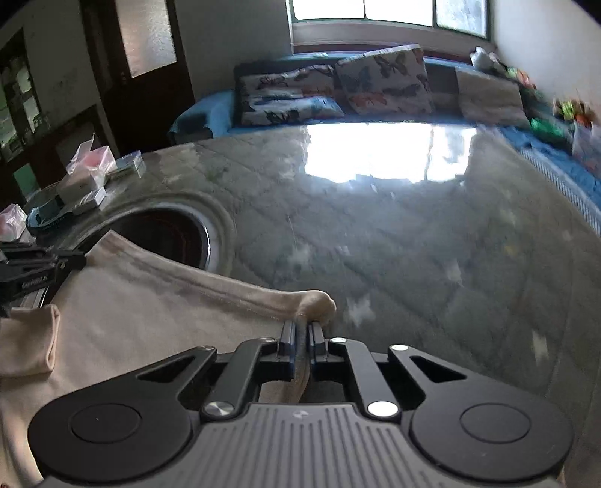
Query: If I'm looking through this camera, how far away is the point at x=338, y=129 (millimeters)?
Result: 442 millimeters
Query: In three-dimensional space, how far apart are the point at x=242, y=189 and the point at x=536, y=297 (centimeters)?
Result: 33.2 centimeters
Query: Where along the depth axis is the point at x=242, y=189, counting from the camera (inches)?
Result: 12.7 inches
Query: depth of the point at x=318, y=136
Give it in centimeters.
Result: 42.4 centimeters
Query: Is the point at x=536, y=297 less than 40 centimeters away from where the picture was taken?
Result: yes
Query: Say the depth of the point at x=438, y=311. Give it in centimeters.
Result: 17.9 centimeters
